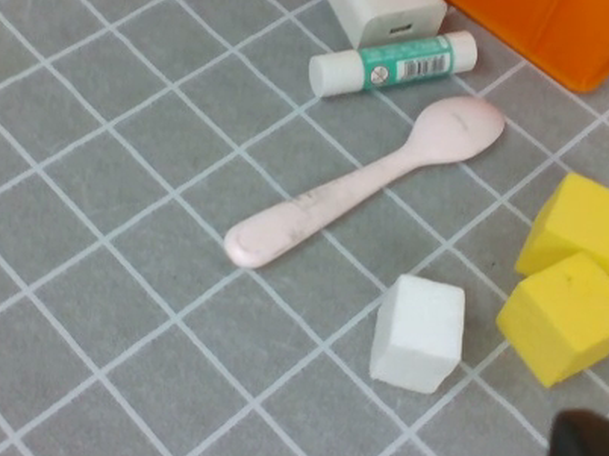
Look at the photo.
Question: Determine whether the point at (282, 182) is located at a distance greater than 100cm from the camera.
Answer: No

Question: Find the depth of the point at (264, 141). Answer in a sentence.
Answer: Measured from the camera, the point at (264, 141) is 43.9cm away.

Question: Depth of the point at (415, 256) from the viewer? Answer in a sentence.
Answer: The distance from the camera to the point at (415, 256) comes out to 41.8cm.

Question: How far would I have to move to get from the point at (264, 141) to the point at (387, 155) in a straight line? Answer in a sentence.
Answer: The actual distance between the point at (264, 141) and the point at (387, 155) is close to 6.0cm.

